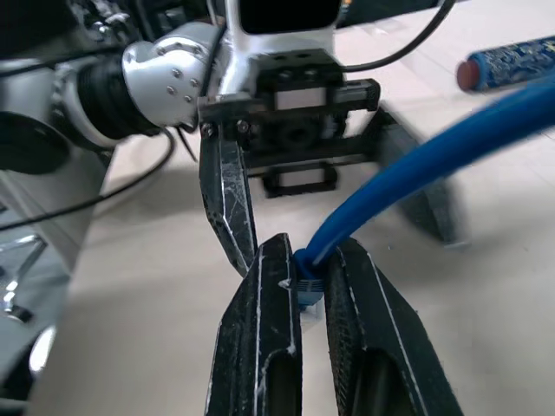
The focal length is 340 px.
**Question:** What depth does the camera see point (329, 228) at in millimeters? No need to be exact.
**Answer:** 69 millimetres.

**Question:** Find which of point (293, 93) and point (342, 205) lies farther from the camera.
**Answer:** Point (293, 93).

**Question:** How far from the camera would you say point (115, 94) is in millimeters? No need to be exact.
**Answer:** 227 millimetres.

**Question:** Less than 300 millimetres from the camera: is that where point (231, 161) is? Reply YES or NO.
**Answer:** YES.

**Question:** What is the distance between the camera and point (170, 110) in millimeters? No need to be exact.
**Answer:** 229 millimetres.

